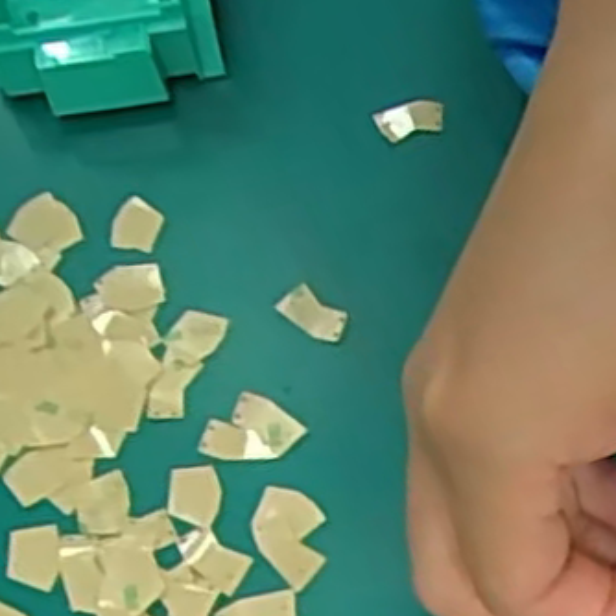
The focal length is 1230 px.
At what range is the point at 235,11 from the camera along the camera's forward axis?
15.56 inches

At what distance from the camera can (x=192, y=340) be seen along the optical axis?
0.356 meters

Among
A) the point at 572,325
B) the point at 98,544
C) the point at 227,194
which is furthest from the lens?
the point at 227,194

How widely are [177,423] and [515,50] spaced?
0.138 m

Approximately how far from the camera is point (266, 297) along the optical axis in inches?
14.11

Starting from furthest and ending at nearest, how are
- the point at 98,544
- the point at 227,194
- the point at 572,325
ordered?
the point at 227,194
the point at 98,544
the point at 572,325

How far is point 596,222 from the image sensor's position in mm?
216

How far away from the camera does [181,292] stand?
36.1 centimetres

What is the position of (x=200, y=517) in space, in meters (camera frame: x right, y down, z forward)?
(-0.029, 0.057, 0.337)

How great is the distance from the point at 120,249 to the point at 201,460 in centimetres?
6.9

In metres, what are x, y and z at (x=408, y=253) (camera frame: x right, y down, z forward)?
(0.030, -0.016, 0.360)

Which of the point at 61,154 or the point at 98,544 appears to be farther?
the point at 61,154

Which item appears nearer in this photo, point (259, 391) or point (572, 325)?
point (572, 325)

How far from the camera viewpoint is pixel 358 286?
0.357m

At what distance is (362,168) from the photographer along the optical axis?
1.230 ft

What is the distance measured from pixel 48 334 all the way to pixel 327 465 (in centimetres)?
8.9

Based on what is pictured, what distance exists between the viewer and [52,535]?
0.339m

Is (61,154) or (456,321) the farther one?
(61,154)

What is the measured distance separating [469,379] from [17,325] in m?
0.178

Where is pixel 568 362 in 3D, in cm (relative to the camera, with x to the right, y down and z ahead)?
(4.6, 1.0, 21.5)

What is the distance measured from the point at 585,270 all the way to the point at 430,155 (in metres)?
0.168

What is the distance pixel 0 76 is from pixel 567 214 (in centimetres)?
21.3

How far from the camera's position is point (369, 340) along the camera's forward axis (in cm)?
35.3
